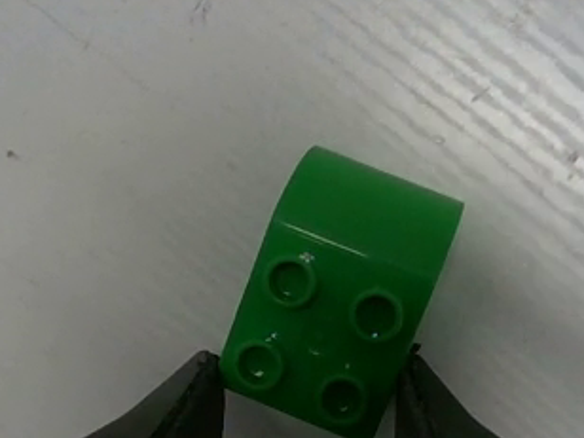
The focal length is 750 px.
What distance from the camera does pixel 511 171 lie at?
5.57 inches

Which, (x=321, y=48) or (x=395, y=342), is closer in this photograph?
(x=395, y=342)

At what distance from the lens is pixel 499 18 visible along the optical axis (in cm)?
14.2

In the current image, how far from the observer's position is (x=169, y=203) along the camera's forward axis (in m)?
0.16

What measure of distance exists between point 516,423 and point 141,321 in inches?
3.16

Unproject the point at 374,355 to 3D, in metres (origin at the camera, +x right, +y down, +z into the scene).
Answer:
(0.014, 0.024, 0.127)

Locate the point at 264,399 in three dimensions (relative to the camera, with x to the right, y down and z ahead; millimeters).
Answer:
(-5, 32, 132)

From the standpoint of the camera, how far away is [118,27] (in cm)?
15.8

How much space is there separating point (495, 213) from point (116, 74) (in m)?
0.08

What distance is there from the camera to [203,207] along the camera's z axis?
155mm

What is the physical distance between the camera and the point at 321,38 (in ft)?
0.49

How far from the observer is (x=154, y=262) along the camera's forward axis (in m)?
0.16

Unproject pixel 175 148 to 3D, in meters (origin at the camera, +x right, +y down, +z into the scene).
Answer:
(-0.024, -0.014, 0.156)

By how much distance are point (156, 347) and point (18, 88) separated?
0.06 m

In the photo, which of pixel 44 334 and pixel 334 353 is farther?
pixel 44 334

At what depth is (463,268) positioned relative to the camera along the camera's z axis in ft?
0.47

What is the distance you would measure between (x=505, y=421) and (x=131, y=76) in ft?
0.34

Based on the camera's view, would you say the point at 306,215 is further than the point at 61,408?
No

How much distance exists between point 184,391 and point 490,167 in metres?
0.07

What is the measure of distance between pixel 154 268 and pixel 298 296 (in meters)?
0.04

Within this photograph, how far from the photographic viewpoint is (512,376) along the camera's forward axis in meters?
0.14
